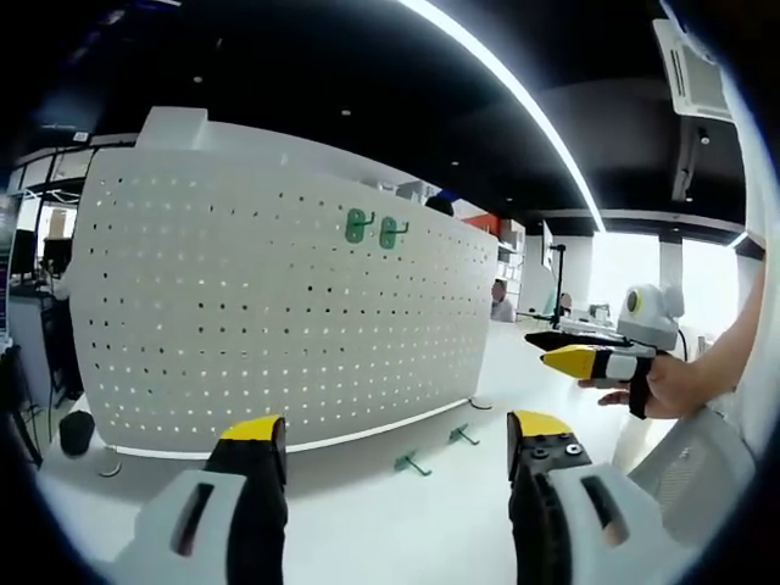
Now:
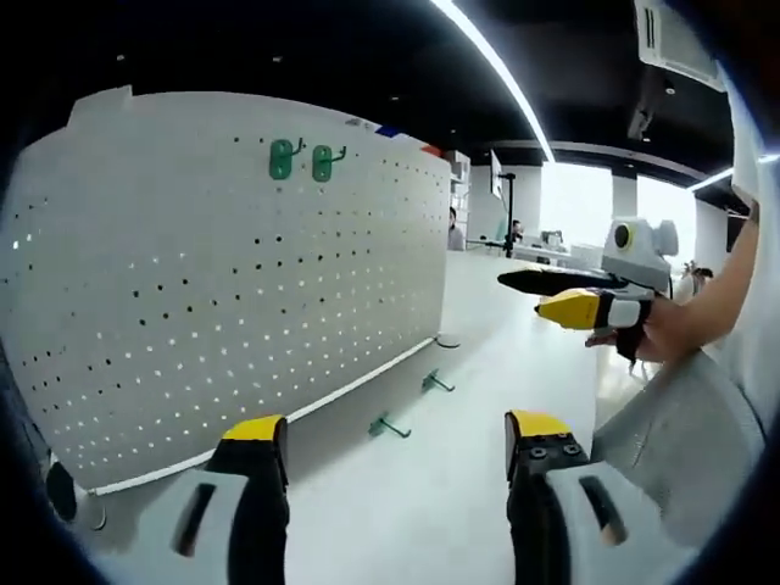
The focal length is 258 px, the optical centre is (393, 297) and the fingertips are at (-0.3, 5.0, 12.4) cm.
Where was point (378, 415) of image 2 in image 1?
[405, 454]
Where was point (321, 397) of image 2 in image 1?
[348, 433]
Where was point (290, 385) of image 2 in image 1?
[318, 416]
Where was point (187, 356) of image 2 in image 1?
[232, 367]
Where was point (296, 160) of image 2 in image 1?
[368, 229]
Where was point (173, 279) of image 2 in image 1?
[234, 303]
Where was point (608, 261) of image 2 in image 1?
[622, 325]
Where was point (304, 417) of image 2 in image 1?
[331, 446]
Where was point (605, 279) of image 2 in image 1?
[617, 341]
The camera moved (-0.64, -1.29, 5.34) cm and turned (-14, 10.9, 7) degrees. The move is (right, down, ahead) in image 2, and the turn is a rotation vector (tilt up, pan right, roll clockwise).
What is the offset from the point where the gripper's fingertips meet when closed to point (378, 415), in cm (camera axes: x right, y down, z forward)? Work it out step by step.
Match in image 1: (405, 454)
Lens distortion: too large to triangulate
Depth by eye ≈ 32.0 cm
Right of the camera ≈ -2.1 cm
Down from the camera ≈ 15.8 cm
From the fingertips = (right, down, depth) - fingertips = (-2.1, 15.8, 32.0) - (-0.3, 5.0, 12.4) = (-1.8, 10.8, 19.6) cm
If I closed now, would that point be between the fingertips? no
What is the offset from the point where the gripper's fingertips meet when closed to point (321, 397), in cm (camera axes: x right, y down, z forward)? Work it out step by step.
Match in image 1: (348, 433)
Lens distortion: too large to triangulate
Depth by eye ≈ 33.2 cm
Right of the camera ≈ -10.2 cm
Down from the camera ≈ 14.0 cm
From the fingertips = (right, down, depth) - fingertips = (-10.2, 14.0, 33.2) - (-0.3, 5.0, 12.4) = (-9.9, 9.0, 20.8) cm
If I closed now, would that point be between the fingertips? no
